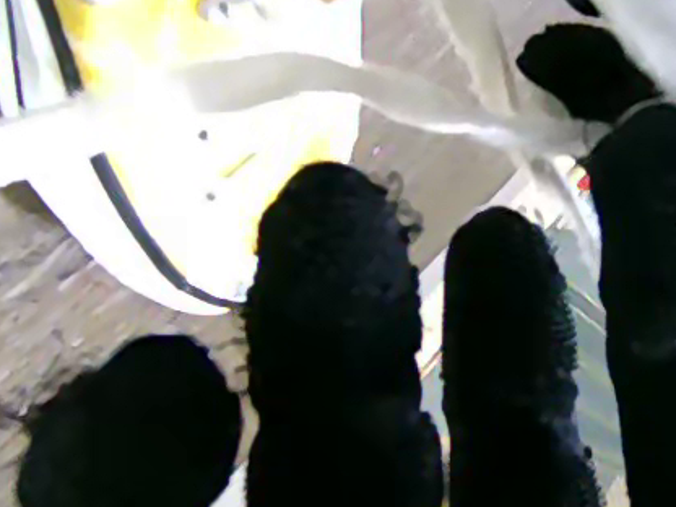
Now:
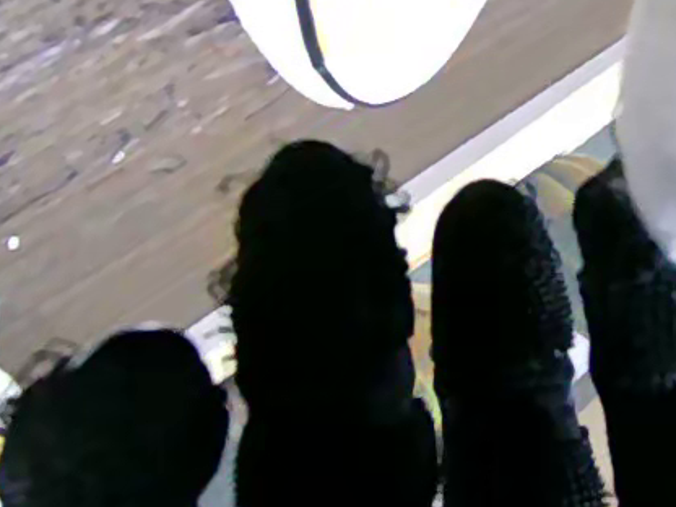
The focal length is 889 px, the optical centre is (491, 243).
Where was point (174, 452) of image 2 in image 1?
on the gripper
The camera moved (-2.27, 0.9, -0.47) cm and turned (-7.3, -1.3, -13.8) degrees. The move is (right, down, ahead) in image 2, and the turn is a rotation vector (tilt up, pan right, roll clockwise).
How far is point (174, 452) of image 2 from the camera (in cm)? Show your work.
Same point in image 1: it moves with the camera, so can't triangulate
Depth ≈ 9.1 cm
